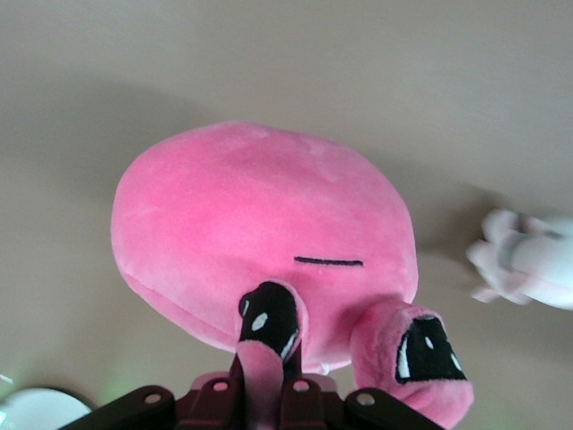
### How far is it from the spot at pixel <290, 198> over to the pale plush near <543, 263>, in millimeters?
About 407 millimeters apart.

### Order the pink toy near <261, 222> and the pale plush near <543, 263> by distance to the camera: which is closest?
The pink toy is closer to the camera.

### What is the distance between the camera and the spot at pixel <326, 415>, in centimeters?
I'd estimate 10.8 centimeters.

